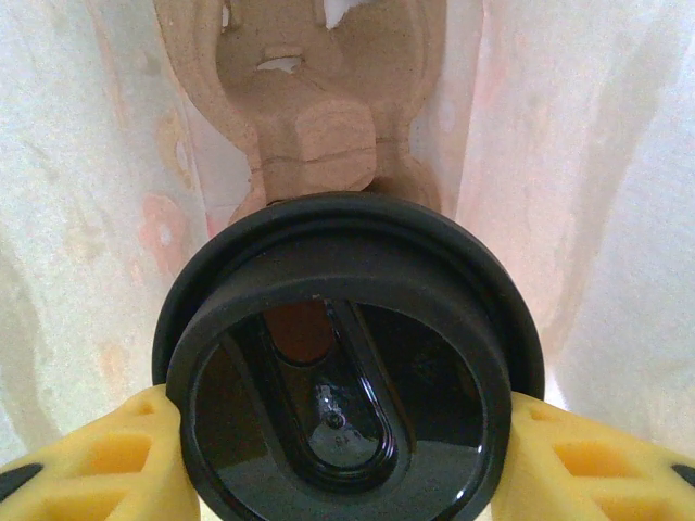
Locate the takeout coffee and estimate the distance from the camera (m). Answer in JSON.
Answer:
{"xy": [342, 358], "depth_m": 0.082}

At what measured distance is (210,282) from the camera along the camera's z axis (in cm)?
9.3

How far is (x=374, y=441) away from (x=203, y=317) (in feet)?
0.137

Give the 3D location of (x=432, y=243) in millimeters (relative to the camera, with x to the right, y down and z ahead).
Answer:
(17, -3, 89)

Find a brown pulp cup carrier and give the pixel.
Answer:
(315,119)

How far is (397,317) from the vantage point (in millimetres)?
77

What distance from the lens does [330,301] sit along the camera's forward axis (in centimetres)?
7.6

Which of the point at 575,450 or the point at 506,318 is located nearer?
the point at 575,450

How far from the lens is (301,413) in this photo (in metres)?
0.086

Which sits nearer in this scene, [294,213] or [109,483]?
[109,483]

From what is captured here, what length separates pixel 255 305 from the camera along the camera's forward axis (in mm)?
73

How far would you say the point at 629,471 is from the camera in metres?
0.063

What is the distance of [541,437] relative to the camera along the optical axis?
71mm

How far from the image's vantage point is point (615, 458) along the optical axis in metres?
0.064

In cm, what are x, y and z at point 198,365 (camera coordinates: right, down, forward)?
(-2.8, 2.0, 7.7)

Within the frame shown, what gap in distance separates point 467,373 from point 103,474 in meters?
0.061

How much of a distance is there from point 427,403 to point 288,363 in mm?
28

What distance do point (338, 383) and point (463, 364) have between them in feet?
0.080
